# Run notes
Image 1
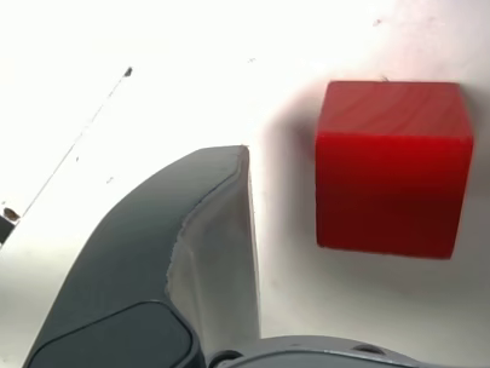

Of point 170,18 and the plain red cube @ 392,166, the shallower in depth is the plain red cube @ 392,166.
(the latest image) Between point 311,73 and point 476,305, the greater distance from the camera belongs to point 476,305.
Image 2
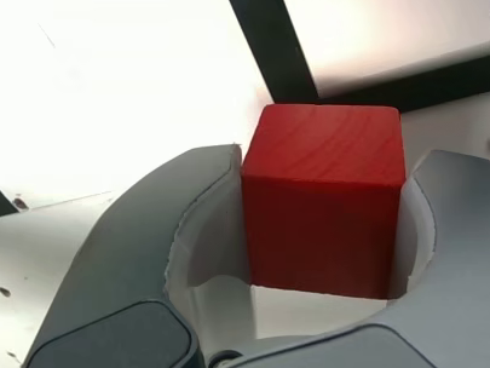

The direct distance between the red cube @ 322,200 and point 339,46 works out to 7.9 cm.
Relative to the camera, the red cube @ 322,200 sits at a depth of 10.9 cm.
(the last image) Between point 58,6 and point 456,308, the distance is 17.7 cm.
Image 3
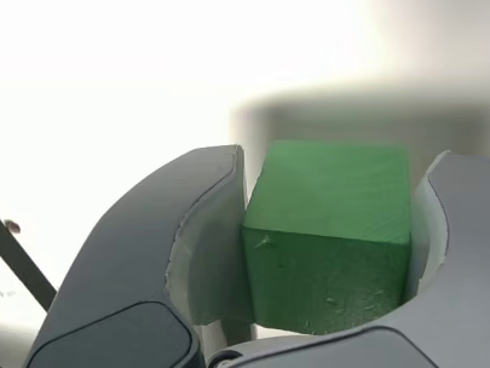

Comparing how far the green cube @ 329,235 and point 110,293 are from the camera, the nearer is point 110,293.
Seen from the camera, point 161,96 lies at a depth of 17.1 cm.
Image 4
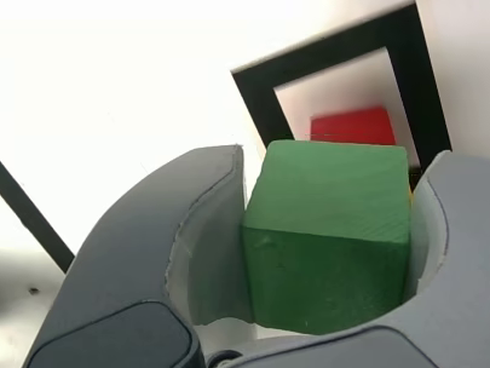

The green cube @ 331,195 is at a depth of 11.1 cm.
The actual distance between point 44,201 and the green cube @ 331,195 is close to 26.8 cm.
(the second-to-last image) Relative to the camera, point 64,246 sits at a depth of 23.6 cm.
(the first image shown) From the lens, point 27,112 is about 19.9 cm away.
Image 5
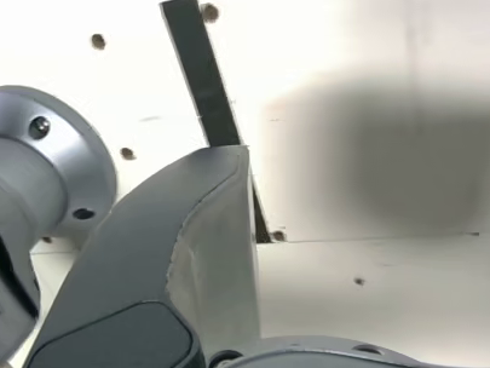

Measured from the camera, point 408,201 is 25.6 cm away.
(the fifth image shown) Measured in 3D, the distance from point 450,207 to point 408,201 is 2.2 cm.
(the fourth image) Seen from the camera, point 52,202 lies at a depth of 32.5 cm.
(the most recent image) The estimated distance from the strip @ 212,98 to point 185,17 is 4.3 cm.
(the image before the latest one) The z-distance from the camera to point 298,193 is 11.3 cm.
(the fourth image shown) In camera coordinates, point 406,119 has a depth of 25.6 cm.
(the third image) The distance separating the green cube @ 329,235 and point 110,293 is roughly 4.8 cm.
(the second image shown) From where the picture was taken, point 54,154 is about 23.3 cm away.
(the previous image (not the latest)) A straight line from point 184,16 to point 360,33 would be 9.0 cm long.
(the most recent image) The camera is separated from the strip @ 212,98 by 25.0 cm.
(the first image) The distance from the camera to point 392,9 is 14.3 cm.
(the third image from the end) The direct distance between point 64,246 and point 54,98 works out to 8.6 cm.
